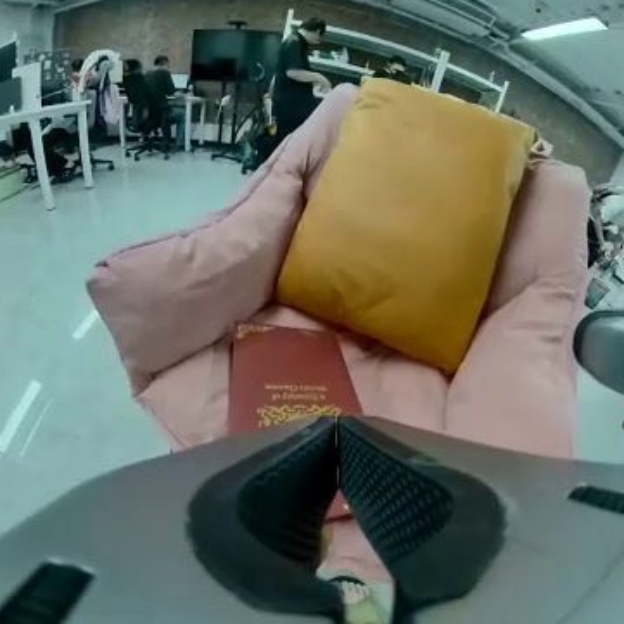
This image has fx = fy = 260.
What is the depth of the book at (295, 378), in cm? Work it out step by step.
Real size ≈ 16.4 cm
Edge pixels: (230, 378), (350, 378)
Size in pixels = 350 − 230 = 120 px
Distance = focal length × real size / size in pixels = 260 × 16.4 / 120 = 35.5 cm
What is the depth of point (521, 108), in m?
3.158
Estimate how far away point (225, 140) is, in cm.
329.3
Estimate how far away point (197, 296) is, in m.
0.320
